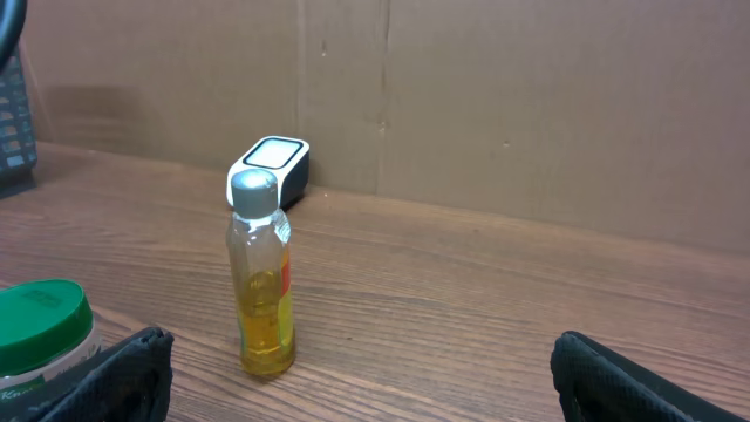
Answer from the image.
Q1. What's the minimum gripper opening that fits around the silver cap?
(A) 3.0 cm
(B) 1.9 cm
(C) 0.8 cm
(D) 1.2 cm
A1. A

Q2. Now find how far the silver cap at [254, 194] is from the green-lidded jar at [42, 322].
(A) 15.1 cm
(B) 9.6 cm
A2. A

